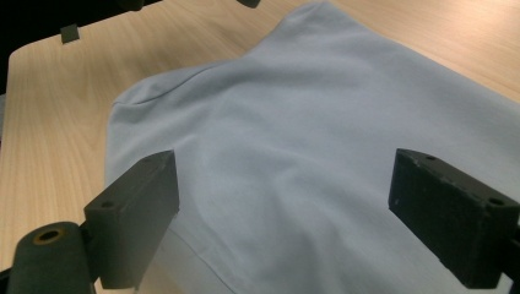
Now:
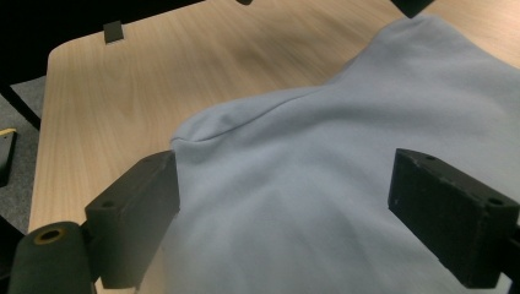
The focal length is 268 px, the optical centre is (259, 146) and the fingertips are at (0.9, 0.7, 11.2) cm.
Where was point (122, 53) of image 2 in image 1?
[77, 50]
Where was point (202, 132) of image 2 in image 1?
[137, 98]
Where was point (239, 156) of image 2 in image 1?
[168, 114]
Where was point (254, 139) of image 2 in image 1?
[180, 101]
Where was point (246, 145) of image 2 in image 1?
[175, 106]
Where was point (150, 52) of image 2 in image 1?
[103, 48]
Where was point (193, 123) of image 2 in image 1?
[130, 91]
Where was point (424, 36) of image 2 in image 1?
[318, 17]
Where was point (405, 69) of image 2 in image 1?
[303, 43]
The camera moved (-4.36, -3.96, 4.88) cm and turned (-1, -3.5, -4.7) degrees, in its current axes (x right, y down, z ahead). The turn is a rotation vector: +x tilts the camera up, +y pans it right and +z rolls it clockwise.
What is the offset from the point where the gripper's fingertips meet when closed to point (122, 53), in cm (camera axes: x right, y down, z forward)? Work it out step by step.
Same point in image 1: (77, 50)
Lens distortion: small
With the camera's turn undone = (77, 50) rotated by (1, 3.5, 4.7) degrees = (107, 35)
Shift in y = 35 - 53 = -18 px
Pixels from centre = 35 - 146 = -111 px
Depth = (focal length * move down - pixels from centre * move ahead) / shift = (268 * (-3.96) - (-111) * 4.88) / (-18) = (-1061.28 - (-541.68)) / (-18) = -519.6 / (-18) = 28.9 cm
Right of the camera ≈ -15.0 cm
Down from the camera ≈ -10.1 cm
Offset = (right, down, depth) - fingertips = (-15.0, -10.1, 28.9) - (0.9, 0.7, 11.2) = (-15.9, -10.8, 17.7) cm
Between the fingers? no
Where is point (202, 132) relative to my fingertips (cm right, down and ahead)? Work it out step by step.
Same point in image 1: (137, 98)
Lens distortion: small
With the camera's turn undone = (137, 98) rotated by (1, 3.5, 4.7) degrees = (160, 85)
Shift in y = 85 - 132 = -47 px
Pixels from centre = 85 - 146 = -61 px
Depth = (focal length * move down - pixels from centre * move ahead) / shift = (268 * (-3.96) - (-61) * 4.88) / (-47) = (-1061.28 - (-297.68)) / (-47) = -763.6 / (-47) = 16.2 cm
Right of the camera = (x - centre x) * depth / focal length = (202 - 259) * 16.2 / 268 = -3.4 cm
Down from the camera = (y - centre y) * depth / focal length = (132 - 146) * 16.2 / 268 = -0.8 cm
Offset = (right, down, depth) - fingertips = (-3.4, -0.8, 16.2) - (0.9, 0.7, 11.2) = (-4.3, -1.5, 5.0) cm
Between the fingers? no
